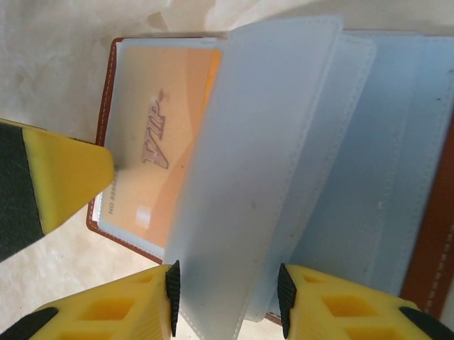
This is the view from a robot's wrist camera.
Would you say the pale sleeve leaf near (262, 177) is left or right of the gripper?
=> The answer is right.
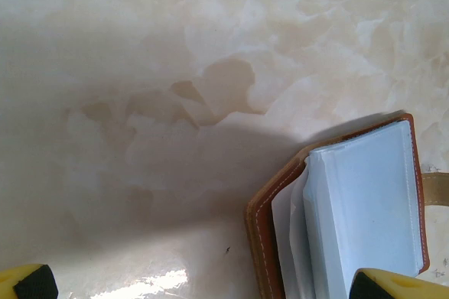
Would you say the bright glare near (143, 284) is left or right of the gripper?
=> The answer is left.
